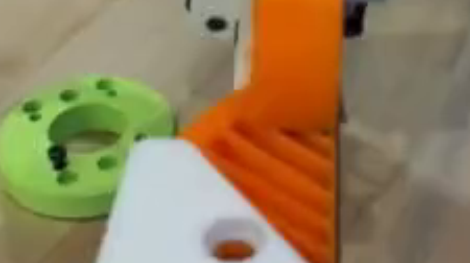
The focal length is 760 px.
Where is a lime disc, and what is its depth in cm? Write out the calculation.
Pixel: (84, 142)
Edge pixels: (19, 206), (125, 79)
Size in pixels = √((125 − 19)² + (206 − 79)²) = 165 px
Actual size ≈ 8.6 cm
Depth = focal length × actual size ÷ size in pixels = 760 × 8.6 ÷ 165 = 39.6 cm
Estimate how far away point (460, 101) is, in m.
0.45
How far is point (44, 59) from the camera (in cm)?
45.8
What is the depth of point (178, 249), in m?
0.13
